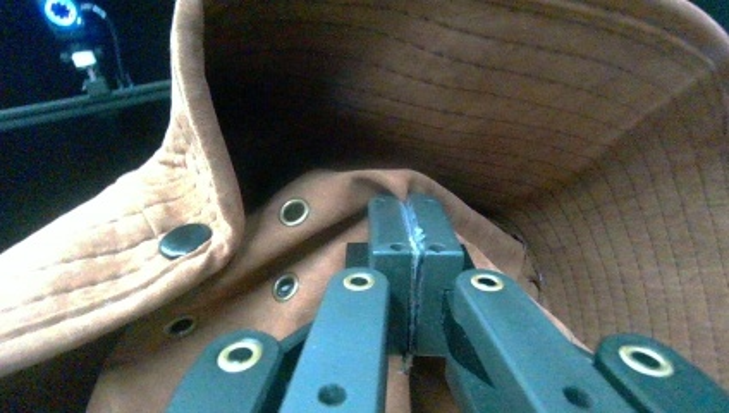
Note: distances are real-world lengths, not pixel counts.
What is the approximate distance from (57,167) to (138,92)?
280 mm

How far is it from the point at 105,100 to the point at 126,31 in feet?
0.720

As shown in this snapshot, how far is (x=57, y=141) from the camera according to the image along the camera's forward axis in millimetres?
931

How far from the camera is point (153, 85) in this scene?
3.288 feet

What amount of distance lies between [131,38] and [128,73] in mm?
94

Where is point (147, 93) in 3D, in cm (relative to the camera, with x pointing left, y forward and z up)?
(58.2, 99.7, 30.2)

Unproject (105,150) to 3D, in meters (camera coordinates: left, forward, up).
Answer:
(0.700, 1.006, 0.151)

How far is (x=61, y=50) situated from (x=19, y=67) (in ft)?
0.317

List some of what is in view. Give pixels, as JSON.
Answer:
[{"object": "eyelets", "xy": [293, 212]}]

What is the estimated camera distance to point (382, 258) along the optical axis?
0.270 ft

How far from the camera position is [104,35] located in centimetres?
97.9

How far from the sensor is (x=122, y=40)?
1.017 metres

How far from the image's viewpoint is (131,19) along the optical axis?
1019 millimetres

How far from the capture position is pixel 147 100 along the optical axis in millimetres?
993

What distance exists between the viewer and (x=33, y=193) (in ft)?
3.078
